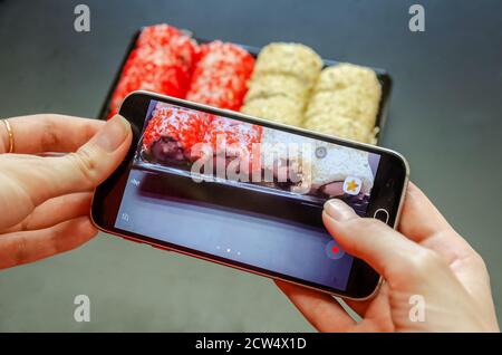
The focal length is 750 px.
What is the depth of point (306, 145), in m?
0.357
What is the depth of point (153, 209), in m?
0.357
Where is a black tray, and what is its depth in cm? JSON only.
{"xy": [256, 51], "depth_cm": 56.4}
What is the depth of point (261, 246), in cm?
35.2
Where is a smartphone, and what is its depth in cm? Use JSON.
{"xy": [245, 192], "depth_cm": 35.5}
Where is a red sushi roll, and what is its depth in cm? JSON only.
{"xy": [157, 65], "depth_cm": 53.7}
